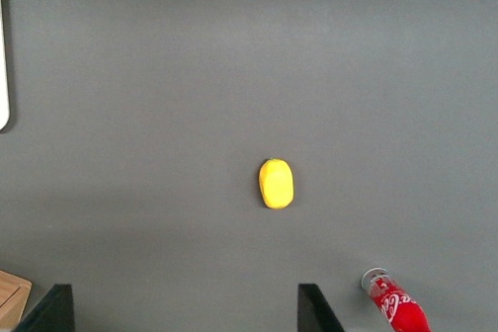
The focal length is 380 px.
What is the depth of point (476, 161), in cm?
61.8
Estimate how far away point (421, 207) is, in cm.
63.4
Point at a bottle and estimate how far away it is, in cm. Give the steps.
Location: (401, 311)
Edges: (389, 323), (416, 302)
Span in pixels = √((416 - 389)² + (323 - 302)²) = 34 px
Physical span ≈ 4.9 cm
Distance = focal length × physical span / span in pixels = 380 × 4.9 / 34 = 54.8 cm
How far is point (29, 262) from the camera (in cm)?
65.3
